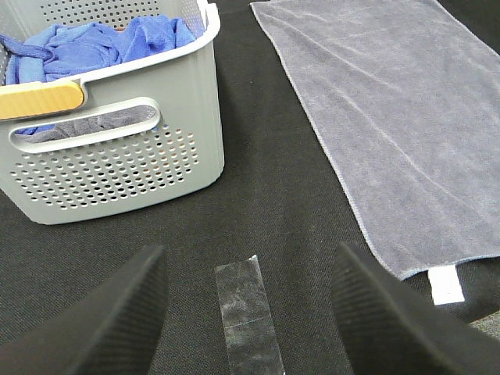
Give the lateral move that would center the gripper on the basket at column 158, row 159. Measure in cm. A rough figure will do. 9 to the left
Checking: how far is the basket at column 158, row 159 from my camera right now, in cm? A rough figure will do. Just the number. 38
